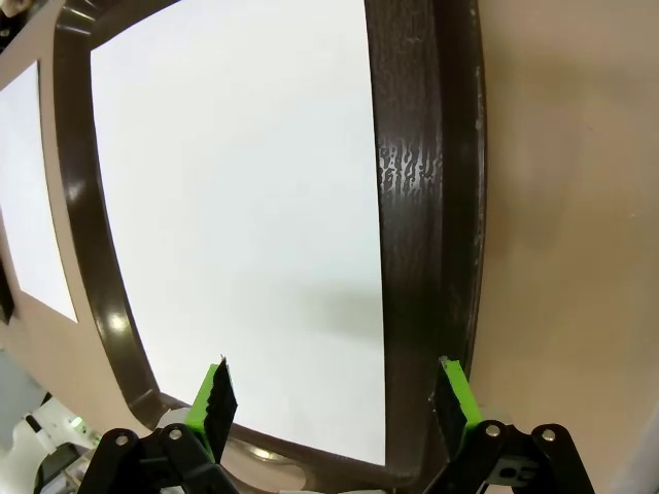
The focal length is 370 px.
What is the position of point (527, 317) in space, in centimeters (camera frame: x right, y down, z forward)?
(9.3, 2.9, 15.8)

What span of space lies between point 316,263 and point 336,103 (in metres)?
0.082

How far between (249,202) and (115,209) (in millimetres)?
130

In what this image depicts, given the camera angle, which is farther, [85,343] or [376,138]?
[85,343]

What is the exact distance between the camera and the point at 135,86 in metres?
0.206

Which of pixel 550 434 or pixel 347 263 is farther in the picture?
pixel 347 263

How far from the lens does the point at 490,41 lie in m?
0.125

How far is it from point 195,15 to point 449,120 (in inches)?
6.14

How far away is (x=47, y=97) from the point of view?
26.2 cm

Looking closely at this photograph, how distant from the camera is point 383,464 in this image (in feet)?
0.746

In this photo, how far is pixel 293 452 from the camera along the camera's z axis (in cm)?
25.9

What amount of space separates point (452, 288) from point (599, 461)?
0.159 metres

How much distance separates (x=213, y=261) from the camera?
22.6 centimetres

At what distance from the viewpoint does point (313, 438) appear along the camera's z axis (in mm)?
245

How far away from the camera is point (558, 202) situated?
136mm

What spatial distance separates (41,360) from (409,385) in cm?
65.0

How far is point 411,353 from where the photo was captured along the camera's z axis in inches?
7.46

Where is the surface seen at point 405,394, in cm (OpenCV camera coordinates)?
(4.2, 7.9, 20.0)

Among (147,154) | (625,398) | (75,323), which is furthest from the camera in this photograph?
(75,323)

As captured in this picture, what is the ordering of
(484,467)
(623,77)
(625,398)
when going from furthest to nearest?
(625,398) → (623,77) → (484,467)

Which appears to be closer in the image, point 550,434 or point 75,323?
point 550,434

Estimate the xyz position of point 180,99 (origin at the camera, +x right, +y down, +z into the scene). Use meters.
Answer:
(-0.090, -0.094, 0.196)

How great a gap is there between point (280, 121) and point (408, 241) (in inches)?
3.39
